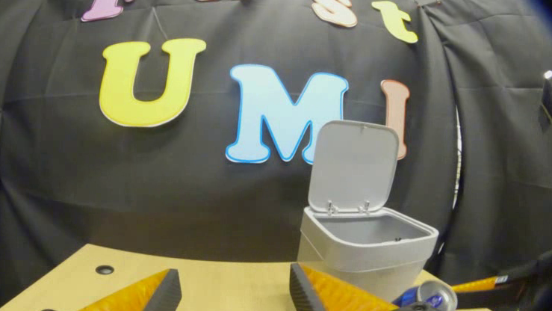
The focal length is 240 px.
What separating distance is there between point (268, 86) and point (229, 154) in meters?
0.264

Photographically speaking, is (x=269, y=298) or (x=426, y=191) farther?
(x=426, y=191)

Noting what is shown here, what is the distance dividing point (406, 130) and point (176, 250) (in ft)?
3.236

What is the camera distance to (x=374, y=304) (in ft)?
0.277

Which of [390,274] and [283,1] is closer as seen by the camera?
[390,274]

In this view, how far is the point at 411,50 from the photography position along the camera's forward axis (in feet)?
2.861

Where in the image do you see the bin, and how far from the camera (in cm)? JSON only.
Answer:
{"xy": [363, 248], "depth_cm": 28.7}

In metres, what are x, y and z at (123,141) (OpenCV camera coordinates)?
(-0.457, -0.051, 0.615)

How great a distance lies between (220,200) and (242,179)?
3.96 inches

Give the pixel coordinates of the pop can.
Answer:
(432, 296)

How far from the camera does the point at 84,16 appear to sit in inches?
21.26

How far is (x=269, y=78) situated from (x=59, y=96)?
2.373 ft

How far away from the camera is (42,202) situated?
1.737ft

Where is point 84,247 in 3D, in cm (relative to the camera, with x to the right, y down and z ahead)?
(-65.0, 37.4, 57.6)

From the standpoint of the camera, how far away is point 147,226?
0.651 m

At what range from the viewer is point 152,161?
64.4 centimetres

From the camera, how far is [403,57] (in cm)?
85.9

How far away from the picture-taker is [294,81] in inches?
29.00

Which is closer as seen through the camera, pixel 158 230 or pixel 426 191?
pixel 158 230
